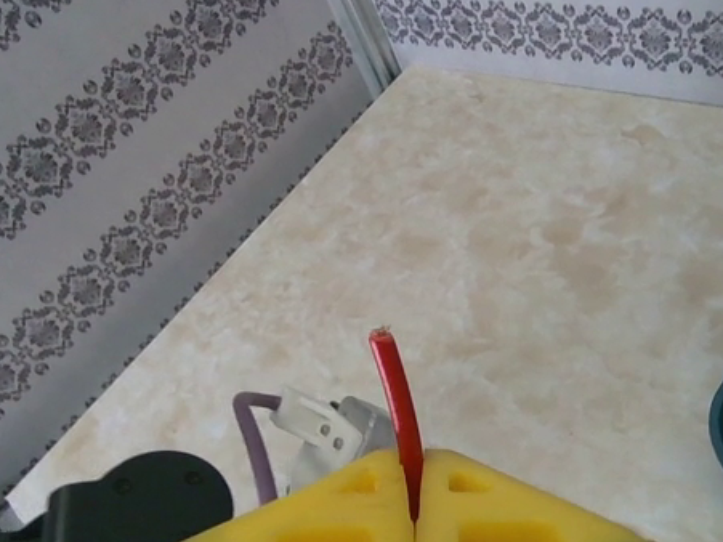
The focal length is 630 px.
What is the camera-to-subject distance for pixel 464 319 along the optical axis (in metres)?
0.567

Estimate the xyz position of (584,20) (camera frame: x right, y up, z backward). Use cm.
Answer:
(23.0, 26.0, -62.7)

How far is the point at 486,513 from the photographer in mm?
72

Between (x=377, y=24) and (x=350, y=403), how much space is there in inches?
25.55

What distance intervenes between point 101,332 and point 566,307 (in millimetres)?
513

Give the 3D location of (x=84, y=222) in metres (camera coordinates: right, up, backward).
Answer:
(-0.292, 0.052, -0.683)

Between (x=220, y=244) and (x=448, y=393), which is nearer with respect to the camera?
(x=448, y=393)

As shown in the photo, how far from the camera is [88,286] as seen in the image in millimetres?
709

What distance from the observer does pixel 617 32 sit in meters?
0.613

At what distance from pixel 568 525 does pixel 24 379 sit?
733mm

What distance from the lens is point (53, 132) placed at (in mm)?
633

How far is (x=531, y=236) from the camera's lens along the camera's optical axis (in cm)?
59.5

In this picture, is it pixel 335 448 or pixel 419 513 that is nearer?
pixel 419 513

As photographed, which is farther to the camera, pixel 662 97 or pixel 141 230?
pixel 141 230

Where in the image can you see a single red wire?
[393, 393]

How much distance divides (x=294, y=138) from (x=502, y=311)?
416 millimetres

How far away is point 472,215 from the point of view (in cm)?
64.4

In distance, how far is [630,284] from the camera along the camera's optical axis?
51.9cm
